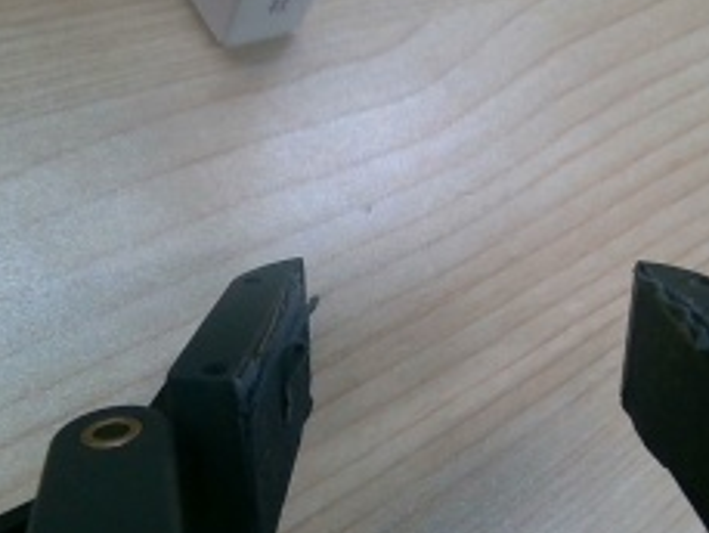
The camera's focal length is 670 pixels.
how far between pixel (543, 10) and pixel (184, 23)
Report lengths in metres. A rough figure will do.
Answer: I get 0.08 metres.
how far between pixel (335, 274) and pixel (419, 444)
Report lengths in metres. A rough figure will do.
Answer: I get 0.03 metres.
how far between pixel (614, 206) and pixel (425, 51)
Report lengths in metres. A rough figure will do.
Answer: I get 0.05 metres.
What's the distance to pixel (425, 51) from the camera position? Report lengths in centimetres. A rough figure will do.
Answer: I'd estimate 14 centimetres.
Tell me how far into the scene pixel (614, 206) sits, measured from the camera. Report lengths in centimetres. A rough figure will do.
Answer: Looks like 14 centimetres.
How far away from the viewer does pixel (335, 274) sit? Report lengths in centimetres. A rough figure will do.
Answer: 12 centimetres or so.
